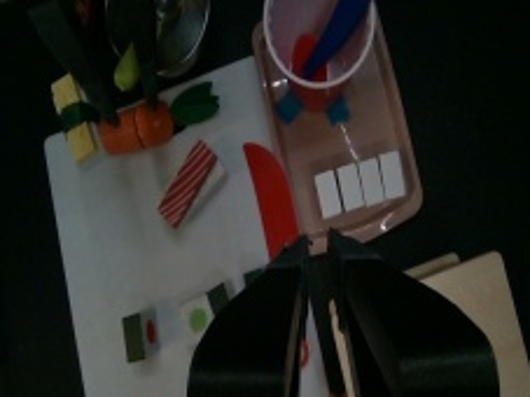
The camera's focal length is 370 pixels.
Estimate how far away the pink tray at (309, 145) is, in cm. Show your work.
Actual size: about 14.7 cm
Edges: (274, 141), (402, 112)
Size in the image = sqrt((402 - 274)^2 + (141 - 112)^2) = 131 px
Distance = focal length * actual size / size in the image = 370 * 14.7 / 131 = 41.5 cm
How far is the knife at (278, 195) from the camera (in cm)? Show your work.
Actual size: about 3.7 cm
Edges: (258, 201), (290, 193)
Size in the image = sqrt((290 - 258)^2 + (201 - 193)^2) = 33 px
Distance = focal length * actual size / size in the image = 370 * 3.7 / 33 = 41.5 cm
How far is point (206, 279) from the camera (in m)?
0.417
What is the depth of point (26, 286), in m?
0.427
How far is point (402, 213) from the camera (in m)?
0.407
